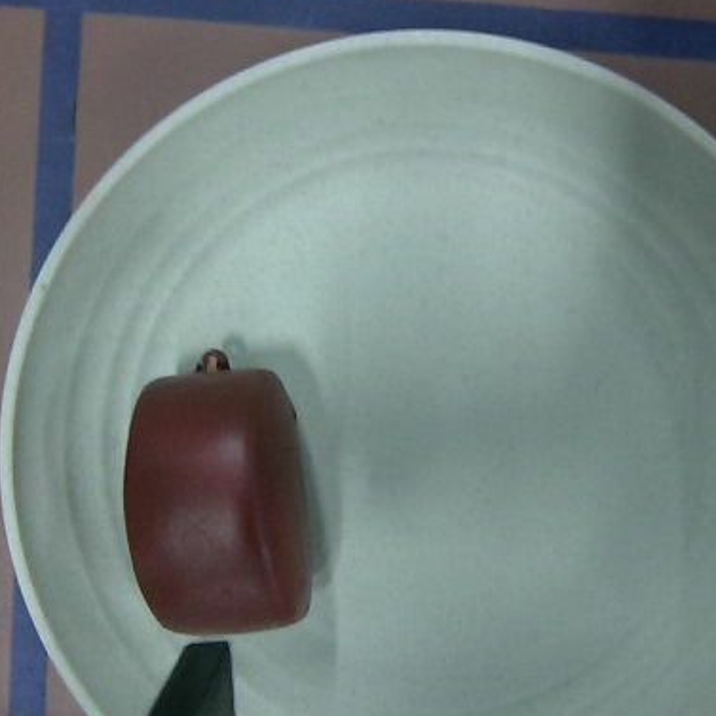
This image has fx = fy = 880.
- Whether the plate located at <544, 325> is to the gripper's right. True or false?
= True.
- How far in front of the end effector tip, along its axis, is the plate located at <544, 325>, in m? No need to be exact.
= 0.07
